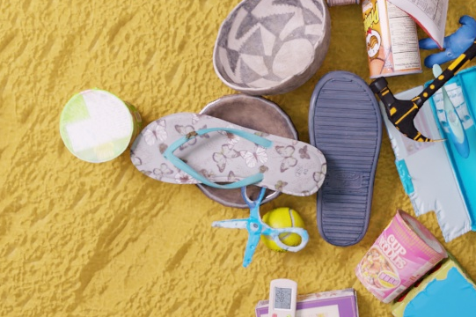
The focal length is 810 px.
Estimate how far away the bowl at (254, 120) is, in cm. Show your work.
Edge pixels: (244, 94), (244, 208)
Actual size across the view ≈ 16.2 cm
Apparent size = 208 − 94 = 114 px
Distance = focal length × actual size ÷ apparent size = 810 × 16.2 ÷ 114 = 115.1 cm
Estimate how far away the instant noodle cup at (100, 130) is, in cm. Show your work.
Edge pixels: (58, 125), (141, 125)
Actual size across the view ≈ 11.5 cm
Apparent size = 141 − 58 = 83 px
Distance = focal length × actual size ÷ apparent size = 810 × 11.5 ÷ 83 = 112.2 cm
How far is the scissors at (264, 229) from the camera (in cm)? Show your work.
Edge pixels: (242, 186), (303, 248)
Actual size across the view ≈ 12.0 cm
Apparent size = √((303 − 242)² + (248 − 186)²) = 87 px
Distance = focal length × actual size ÷ apparent size = 810 × 12.0 ÷ 87 = 111.7 cm
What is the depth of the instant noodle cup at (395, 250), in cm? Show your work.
Edge pixels: (367, 290), (428, 229)
Actual size across the view ≈ 12.3 cm
Apparent size = √((428 − 367)² + (290 − 229)²) = 86 px
Distance = focal length × actual size ÷ apparent size = 810 × 12.3 ÷ 86 = 115.8 cm
